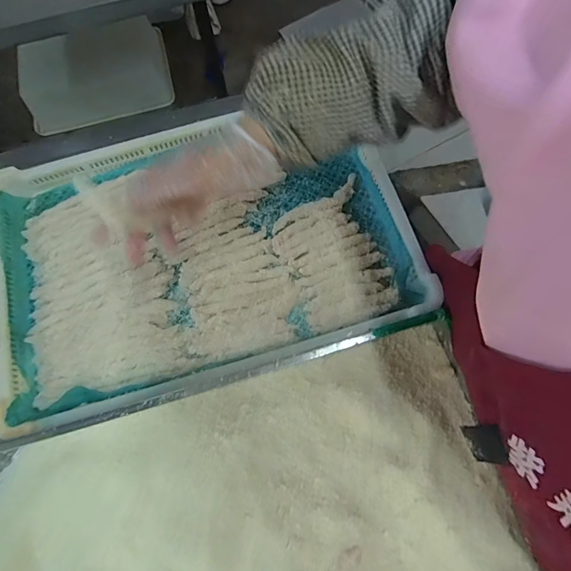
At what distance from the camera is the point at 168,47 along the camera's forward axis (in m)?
1.490

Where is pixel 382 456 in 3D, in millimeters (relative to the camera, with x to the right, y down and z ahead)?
(109, 191, 456)

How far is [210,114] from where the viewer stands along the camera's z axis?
0.634 metres

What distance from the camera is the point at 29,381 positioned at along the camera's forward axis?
53.0 cm

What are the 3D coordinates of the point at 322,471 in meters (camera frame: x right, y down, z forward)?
(0.041, 0.207, 0.454)

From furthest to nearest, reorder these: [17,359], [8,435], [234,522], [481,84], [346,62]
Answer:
[17,359], [8,435], [234,522], [346,62], [481,84]

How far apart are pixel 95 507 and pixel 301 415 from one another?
0.869 ft

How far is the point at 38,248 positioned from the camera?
0.582m

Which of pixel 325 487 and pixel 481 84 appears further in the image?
pixel 325 487

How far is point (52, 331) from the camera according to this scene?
54.6 centimetres

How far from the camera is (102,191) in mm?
603

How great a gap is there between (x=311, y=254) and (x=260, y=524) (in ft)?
1.093

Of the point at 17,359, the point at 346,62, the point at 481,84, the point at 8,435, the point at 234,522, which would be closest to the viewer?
the point at 481,84

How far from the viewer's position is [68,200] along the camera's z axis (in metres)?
0.610

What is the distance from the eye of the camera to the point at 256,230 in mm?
585

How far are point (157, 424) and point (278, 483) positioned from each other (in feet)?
0.513

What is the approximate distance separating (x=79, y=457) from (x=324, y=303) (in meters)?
0.366

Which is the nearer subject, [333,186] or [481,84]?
[481,84]

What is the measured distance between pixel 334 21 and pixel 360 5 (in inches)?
6.49

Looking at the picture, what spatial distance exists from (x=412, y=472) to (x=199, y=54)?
1711mm

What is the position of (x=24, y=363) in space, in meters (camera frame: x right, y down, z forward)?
(-0.363, 0.107, 0.536)

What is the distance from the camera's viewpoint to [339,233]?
572 mm

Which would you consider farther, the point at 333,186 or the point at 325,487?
the point at 333,186
